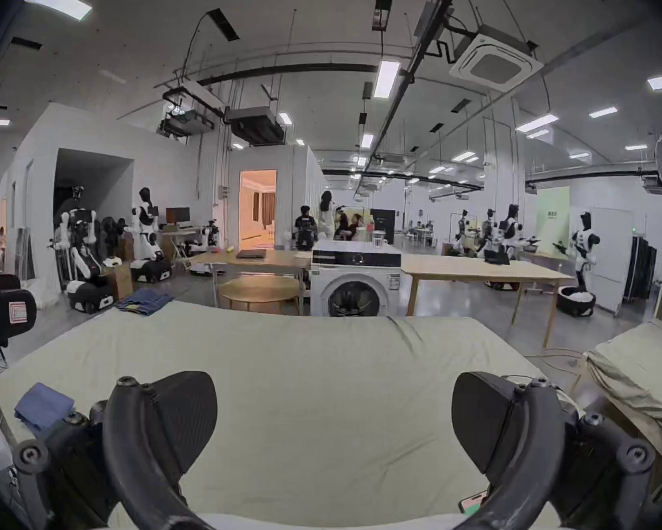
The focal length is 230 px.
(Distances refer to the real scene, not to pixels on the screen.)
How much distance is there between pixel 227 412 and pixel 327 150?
8996 millimetres

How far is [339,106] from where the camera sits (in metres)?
6.845

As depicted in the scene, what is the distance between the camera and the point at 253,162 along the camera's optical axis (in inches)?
237.07

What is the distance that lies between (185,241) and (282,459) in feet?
14.641

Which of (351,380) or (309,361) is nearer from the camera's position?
(351,380)

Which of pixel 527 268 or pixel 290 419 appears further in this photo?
pixel 527 268

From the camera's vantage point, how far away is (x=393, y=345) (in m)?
0.856

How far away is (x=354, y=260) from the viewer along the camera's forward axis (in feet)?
4.789

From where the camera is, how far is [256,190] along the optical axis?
6613mm

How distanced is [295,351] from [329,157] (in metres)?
8.594

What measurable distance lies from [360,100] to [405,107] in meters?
1.566

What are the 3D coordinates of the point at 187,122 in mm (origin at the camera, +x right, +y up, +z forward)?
(-3400, 3371, 4122)

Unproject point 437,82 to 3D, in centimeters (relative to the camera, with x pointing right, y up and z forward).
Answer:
(294.0, 506.7, 465.6)

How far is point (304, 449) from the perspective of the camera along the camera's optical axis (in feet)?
1.301

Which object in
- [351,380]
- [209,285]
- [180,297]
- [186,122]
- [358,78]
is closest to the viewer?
[351,380]

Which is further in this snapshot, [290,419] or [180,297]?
[180,297]

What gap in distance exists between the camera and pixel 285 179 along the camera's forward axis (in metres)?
6.124

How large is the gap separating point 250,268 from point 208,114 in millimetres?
5713

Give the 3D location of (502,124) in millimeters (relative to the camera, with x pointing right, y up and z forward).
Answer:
(4881, 4020, 4597)

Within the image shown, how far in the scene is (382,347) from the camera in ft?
2.762

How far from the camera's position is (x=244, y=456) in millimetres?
357

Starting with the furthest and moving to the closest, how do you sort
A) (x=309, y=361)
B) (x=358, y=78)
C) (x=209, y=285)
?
(x=358, y=78), (x=209, y=285), (x=309, y=361)

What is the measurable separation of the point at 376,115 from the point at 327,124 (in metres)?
1.872
